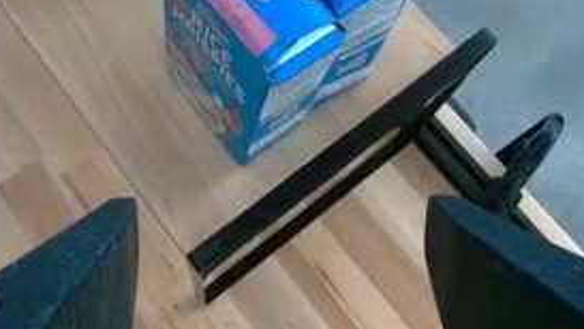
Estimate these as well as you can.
What's the distance to the spot at pixel (50, 148) from the camera position? Measure in metres. Round it. 0.51m
How far are the spot at pixel (50, 148) and the spot at pixel (375, 39) from each other? Measure in metres. Round it. 0.30m
Estimate the camera's range to the spot at pixel (535, 300). Measure in metres. Round it. 0.08m
What depth does the camera see the spot at pixel (520, 195) at? Measure in metres. Round it. 0.53m
what is distance of the spot at pixel (510, 30) to the camera
Measure in metres. Round it. 1.58m
Where along the depth axis is the spot at pixel (375, 39), counting from the camera? Measure in metres. Round it. 0.32m
how far between the spot at pixel (535, 300) and the spot at pixel (520, 195)
Measure in metres. Round it. 0.47m
